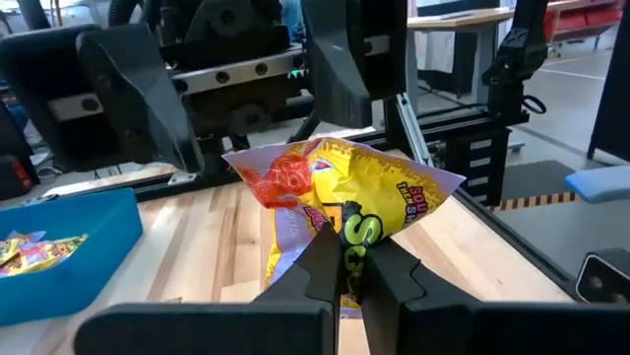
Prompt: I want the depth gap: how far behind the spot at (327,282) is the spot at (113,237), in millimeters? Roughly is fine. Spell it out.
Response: three hundred forty-nine millimetres

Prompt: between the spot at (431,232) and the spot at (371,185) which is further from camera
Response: the spot at (431,232)

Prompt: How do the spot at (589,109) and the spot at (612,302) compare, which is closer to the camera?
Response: the spot at (612,302)

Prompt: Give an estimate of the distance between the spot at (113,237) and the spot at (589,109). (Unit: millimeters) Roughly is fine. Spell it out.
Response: three thousand seven hundred sixty millimetres

